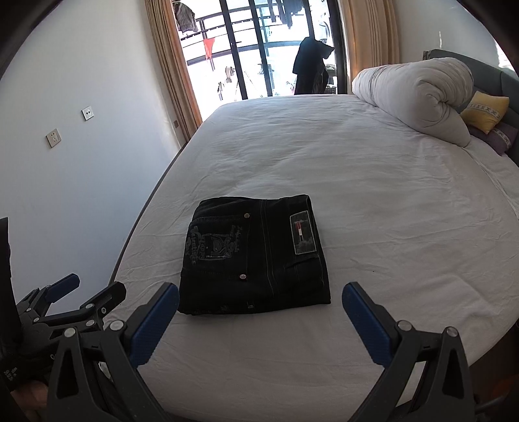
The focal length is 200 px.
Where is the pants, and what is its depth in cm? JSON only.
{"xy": [256, 256], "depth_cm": 33.1}
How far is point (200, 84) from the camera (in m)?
2.396
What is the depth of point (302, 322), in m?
0.277
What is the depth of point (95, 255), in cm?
96.6
